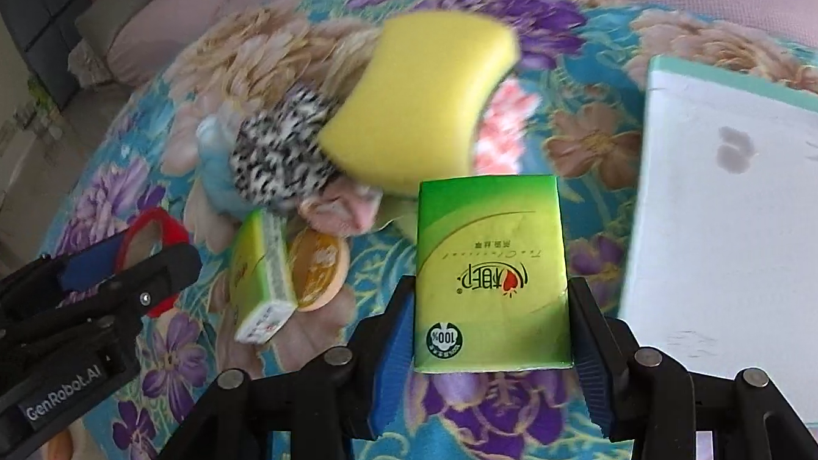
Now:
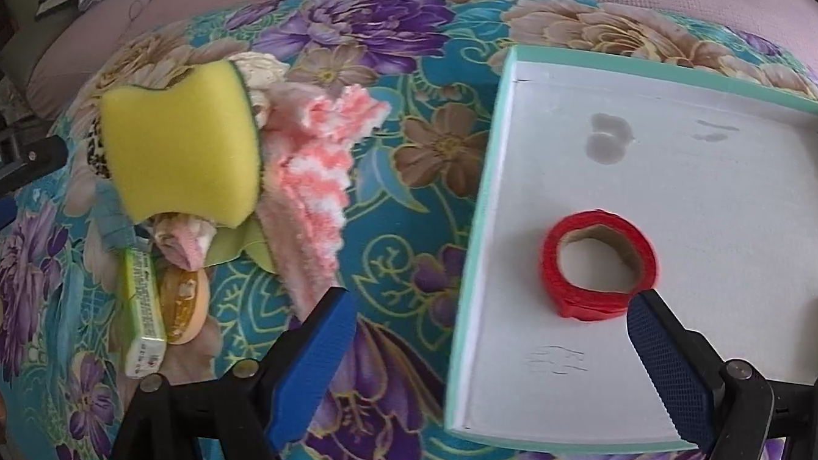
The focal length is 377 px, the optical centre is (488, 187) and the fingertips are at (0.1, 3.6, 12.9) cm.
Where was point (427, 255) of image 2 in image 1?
[583, 241]
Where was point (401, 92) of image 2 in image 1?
[546, 87]
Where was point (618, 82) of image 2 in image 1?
[742, 100]
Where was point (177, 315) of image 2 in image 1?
[311, 281]
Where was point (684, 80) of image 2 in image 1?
[797, 104]
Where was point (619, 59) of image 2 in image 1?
[743, 78]
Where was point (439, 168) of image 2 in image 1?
[591, 162]
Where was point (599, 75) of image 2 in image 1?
[727, 91]
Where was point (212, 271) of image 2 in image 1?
[349, 241]
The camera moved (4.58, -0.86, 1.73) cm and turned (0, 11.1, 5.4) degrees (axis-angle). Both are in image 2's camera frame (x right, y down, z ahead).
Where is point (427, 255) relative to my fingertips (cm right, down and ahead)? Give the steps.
In image 1: (583, 241)
Lens distortion: small
Without the rotation = (583, 241) rotated by (0, -11.1, -5.4) degrees = (513, 234)
Shift in x = 513 − 427 = 86 px
Pixels from centre = 513 − 488 = 25 px
Depth = (focal length × move right − pixels from centre × move ahead) ÷ shift = (377 × 4.58 − 25 × 1.73) ÷ 86 = (1726.66 − 43.25) ÷ 86 = 1683.41 ÷ 86 = 19.6 cm
Right of the camera ≈ -3.3 cm
Down from the camera ≈ 3.7 cm
From the fingertips = (right, down, depth) − fingertips = (-3.3, 3.7, 19.6) − (0.1, 3.6, 12.9) = (-3.4, 0.1, 6.7) cm
Would closing now pinch that exact spot? no
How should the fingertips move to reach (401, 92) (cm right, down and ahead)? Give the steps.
In image 1: (546, 87)
Lens distortion: too large to triangulate
Depth ≈ 26.1 cm
Right of the camera ≈ -6.3 cm
Down from the camera ≈ -6.8 cm
From the fingertips = (right, down, depth) − fingertips = (-6.3, -6.8, 26.1) − (0.1, 3.6, 12.9) = (-6.4, -10.4, 13.2) cm
Would closing now pinch that exact spot? no
